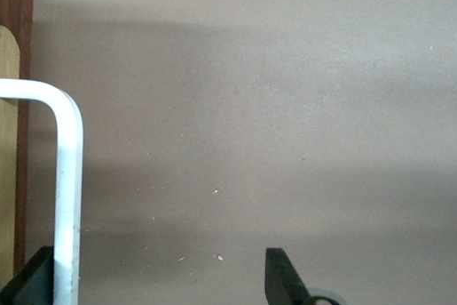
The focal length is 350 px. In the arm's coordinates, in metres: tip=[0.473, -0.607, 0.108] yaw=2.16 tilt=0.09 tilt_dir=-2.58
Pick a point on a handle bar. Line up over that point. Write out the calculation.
Handle bar: pixel (68, 185)
Spot straight below the gripper: (173, 211)
Error right in the picture ≈ -0.033 m
Error up in the picture ≈ 0.044 m
Picture right, in the arm's axes = (cos(yaw), sin(yaw)) = (cos(2.16), sin(2.16)) = (-0.556, 0.831)
Picture up, in the arm's axes = (-sin(yaw), cos(yaw)) = (-0.831, -0.556)
Move = error right · picture right + error up · picture up = -0.033 · (-0.556, 0.831) + 0.044 · (-0.831, -0.556) = (-0.018, -0.052) m
Target = tip + move = (0.473, -0.607) + (-0.018, -0.052) = (0.455, -0.659) m
Distance to move = √((-0.018)² + (-0.052)²) = 0.055 m
Already lined up (within 0.02 m)? 0.055 ≥ 0.02, so no
